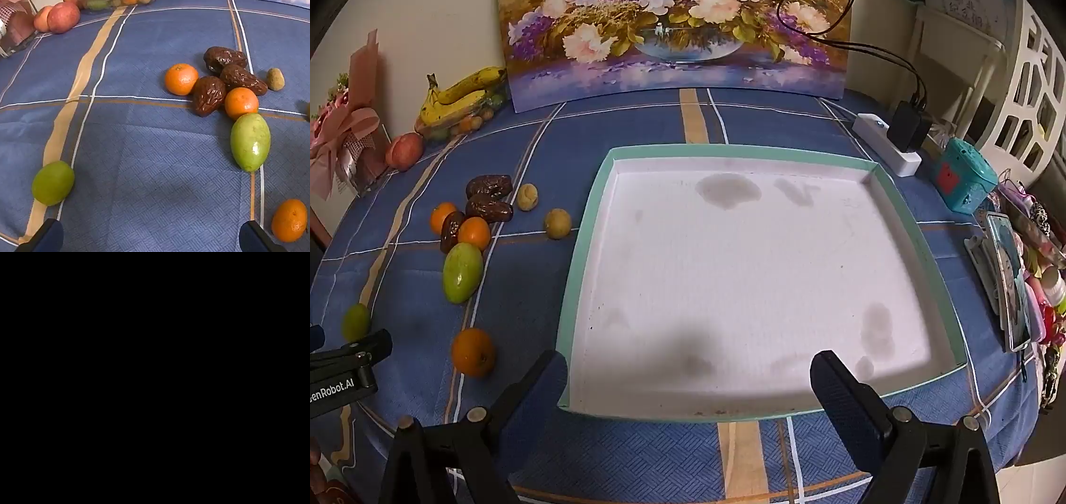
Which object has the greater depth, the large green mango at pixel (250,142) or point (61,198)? My answer is point (61,198).
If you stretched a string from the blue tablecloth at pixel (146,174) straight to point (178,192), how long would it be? Around 0.036 meters, point to point.
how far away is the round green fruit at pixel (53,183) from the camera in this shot About 0.185 meters.
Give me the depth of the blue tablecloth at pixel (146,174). Close to 0.200 meters.
